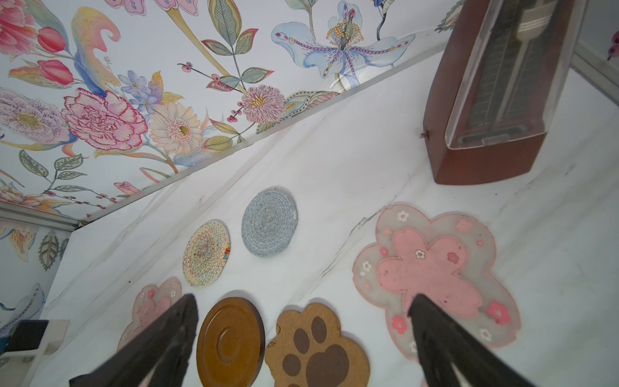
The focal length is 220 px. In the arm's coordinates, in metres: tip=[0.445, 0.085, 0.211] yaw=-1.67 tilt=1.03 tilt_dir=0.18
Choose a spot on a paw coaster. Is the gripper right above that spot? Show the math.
Paw coaster: pixel (310, 356)
Going straight down, the gripper lands at: (370, 309)
Error right in the picture ≈ -0.075 m
Error up in the picture ≈ -0.046 m
Picture right, in the arm's axes = (cos(yaw), sin(yaw)) = (cos(-1.67), sin(-1.67)) = (-0.099, -0.995)
Picture up, in the arm's axes = (-sin(yaw), cos(yaw)) = (0.995, -0.099)
Move = error right × picture right + error up × picture up = -0.075 × (-0.099, -0.995) + (-0.046) × (0.995, -0.099) = (-0.038, 0.079) m
Goal = tip + move = (0.445, 0.085) + (-0.038, 0.079) = (0.407, 0.164) m
Distance to move = √((-0.038)² + 0.079²) = 0.088 m
Lined up (within 0.02 m)? 0.088 ≥ 0.02, so no
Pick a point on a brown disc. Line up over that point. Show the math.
Brown disc: pixel (230, 337)
Going straight down, the gripper lands at: (370, 309)
Error right in the picture ≈ -0.192 m
Error up in the picture ≈ -0.031 m
Picture right, in the arm's axes = (cos(yaw), sin(yaw)) = (cos(-1.67), sin(-1.67)) = (-0.099, -0.995)
Picture up, in the arm's axes = (-sin(yaw), cos(yaw)) = (0.995, -0.099)
Move = error right × picture right + error up × picture up = -0.192 × (-0.099, -0.995) + (-0.031) × (0.995, -0.099) = (-0.012, 0.194) m
Goal = tip + move = (0.445, 0.085) + (-0.012, 0.194) = (0.433, 0.279) m
Distance to move = √((-0.012)² + 0.194²) = 0.194 m
Lined up to begin with (within 0.02 m)? 0.194 ≥ 0.02, so no
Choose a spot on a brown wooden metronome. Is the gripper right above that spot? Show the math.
Brown wooden metronome: pixel (499, 79)
Going straight down, the gripper lands at: (370, 309)
Error right in the picture ≈ 0.141 m
Error up in the picture ≈ 0.146 m
Picture right, in the arm's axes = (cos(yaw), sin(yaw)) = (cos(-1.67), sin(-1.67)) = (-0.099, -0.995)
Picture up, in the arm's axes = (-sin(yaw), cos(yaw)) = (0.995, -0.099)
Move = error right × picture right + error up × picture up = 0.141 × (-0.099, -0.995) + 0.146 × (0.995, -0.099) = (0.131, -0.155) m
Goal = tip + move = (0.445, 0.085) + (0.131, -0.155) = (0.576, -0.070) m
Distance to move = √(0.131² + (-0.155)²) = 0.203 m
Lined up (within 0.02 m)? 0.203 ≥ 0.02, so no
